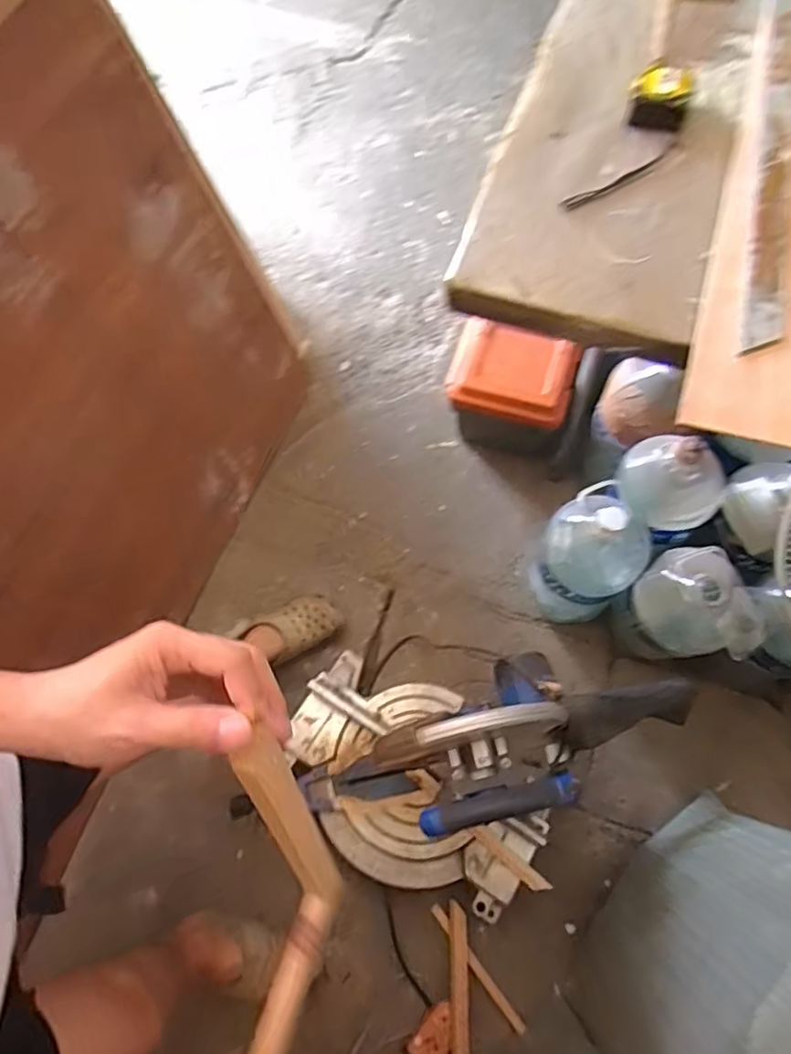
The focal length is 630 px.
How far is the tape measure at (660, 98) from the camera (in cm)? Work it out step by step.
Edges: (660, 63), (661, 132)
Real span ≈ 8.0 cm
Apparent span = √((661 − 660)² + (132 − 63)²) = 69 px
Depth = focal length × real span / apparent span = 630 × 8.0 / 69 = 73.0 cm
